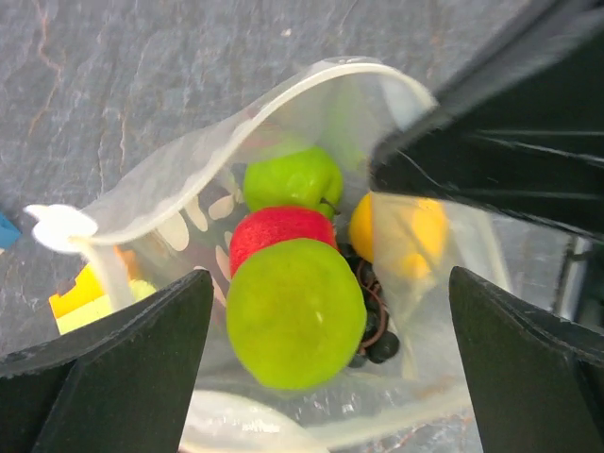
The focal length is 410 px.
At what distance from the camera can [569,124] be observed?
0.099m

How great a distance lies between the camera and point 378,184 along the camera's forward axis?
13.4 cm

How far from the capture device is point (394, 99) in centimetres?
12.1

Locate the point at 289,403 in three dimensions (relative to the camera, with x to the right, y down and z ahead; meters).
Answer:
(-0.006, 0.086, 0.198)

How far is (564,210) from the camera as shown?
4.41 inches

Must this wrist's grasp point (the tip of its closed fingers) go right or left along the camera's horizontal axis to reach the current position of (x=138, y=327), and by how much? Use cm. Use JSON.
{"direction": "left", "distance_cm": 4.8}

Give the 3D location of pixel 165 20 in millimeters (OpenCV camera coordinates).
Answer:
(-147, -224, 453)

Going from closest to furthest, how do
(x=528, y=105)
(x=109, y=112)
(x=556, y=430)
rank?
(x=556, y=430) < (x=528, y=105) < (x=109, y=112)

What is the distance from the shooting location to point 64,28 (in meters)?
0.461

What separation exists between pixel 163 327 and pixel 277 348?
0.088 m

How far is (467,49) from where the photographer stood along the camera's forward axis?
0.412 m

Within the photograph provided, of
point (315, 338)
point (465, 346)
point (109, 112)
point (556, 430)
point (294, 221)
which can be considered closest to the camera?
point (556, 430)

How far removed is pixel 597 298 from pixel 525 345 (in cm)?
30.9

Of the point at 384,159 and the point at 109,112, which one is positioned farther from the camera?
the point at 109,112

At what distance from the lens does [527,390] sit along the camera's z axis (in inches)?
3.36

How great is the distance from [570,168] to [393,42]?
0.362 metres

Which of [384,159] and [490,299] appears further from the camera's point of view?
[384,159]

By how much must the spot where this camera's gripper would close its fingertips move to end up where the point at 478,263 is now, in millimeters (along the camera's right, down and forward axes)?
(58, -5, 4)

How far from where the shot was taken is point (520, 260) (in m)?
0.344

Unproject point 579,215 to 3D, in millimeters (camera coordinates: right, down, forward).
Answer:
(80, -3, 110)

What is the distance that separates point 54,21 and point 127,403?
1.681 feet

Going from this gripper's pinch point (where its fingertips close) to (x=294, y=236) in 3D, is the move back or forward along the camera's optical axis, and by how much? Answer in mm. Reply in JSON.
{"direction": "forward", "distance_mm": 99}

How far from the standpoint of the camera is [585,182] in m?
0.107

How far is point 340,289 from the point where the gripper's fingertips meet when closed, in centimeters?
5.0

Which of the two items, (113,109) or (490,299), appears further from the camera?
(113,109)

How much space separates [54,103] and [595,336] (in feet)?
1.620

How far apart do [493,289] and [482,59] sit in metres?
0.065
